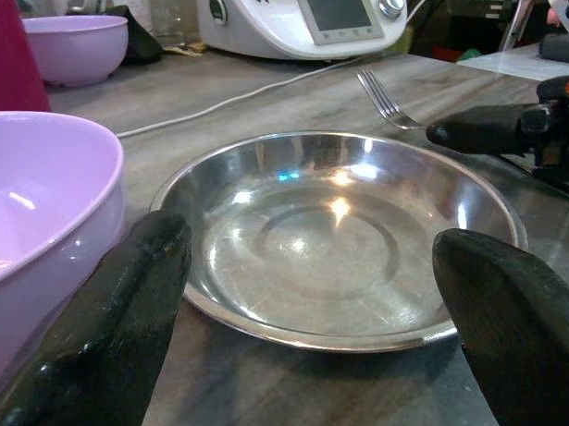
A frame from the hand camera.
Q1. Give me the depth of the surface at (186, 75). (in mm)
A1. About 444 millimeters

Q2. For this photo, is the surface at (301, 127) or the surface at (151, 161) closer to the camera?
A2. The surface at (151, 161)

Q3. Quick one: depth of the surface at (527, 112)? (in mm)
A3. About 214 millimeters

